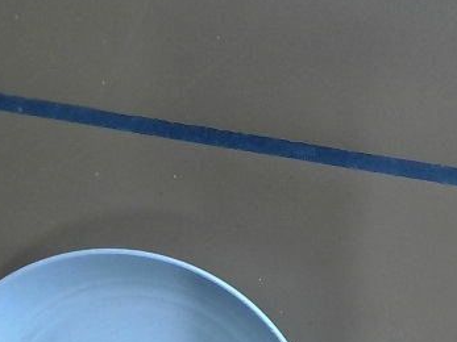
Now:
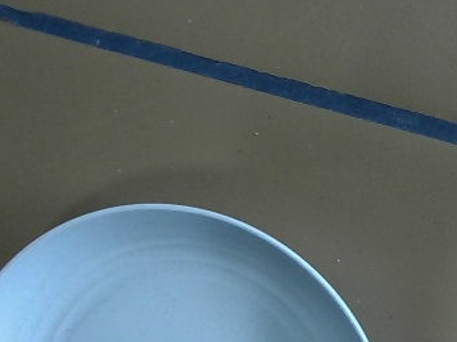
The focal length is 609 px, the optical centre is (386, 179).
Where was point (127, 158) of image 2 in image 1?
[58, 210]
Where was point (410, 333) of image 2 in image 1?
[329, 334]
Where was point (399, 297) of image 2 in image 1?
[316, 305]
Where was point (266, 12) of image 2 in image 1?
[172, 69]
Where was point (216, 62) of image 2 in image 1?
[132, 117]
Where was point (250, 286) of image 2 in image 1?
[184, 311]
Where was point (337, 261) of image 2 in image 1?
[259, 279]
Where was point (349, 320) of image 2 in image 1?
[272, 330]
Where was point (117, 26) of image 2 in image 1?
[37, 93]
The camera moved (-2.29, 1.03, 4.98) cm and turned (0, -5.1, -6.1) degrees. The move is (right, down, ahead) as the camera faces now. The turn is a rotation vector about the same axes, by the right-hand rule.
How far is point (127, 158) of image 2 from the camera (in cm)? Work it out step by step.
Same point in image 1: (58, 210)
Lens distortion: small
With the camera's turn undone = (58, 210) rotated by (0, 5.1, 6.1) degrees = (123, 178)
Parallax in y = 178 - 158 = 20 px
Pixels from centre = 178 - 179 = -1 px
Depth = (focal length * move down - pixels from centre * move ahead) / parallax = (609 * 1.03 - (-1) * 4.98) / 20 = (627.27 - (-4.98)) / 20 = 632.25 / 20 = 31.6 cm
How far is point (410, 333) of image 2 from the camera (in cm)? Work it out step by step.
Same point in image 1: (329, 334)
Lens distortion: small
With the camera's turn undone = (329, 334) rotated by (0, 5.1, 6.1) degrees = (367, 329)
Parallax in x = 367 - 410 = -43 px
Pixels from centre = 367 - 386 = -19 px
Depth = (focal length * move right - pixels from centre * move ahead) / parallax = (609 * (-2.29) - (-19) * 4.98) / (-43) = (-1394.61 - (-94.62)) / (-43) = -1299.99 / (-43) = 30.2 cm
